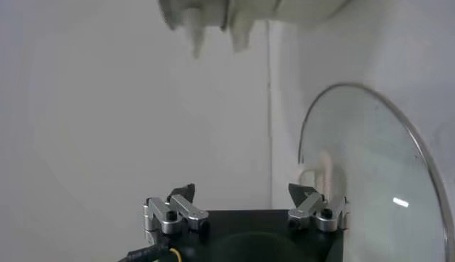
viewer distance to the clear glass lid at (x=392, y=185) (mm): 230
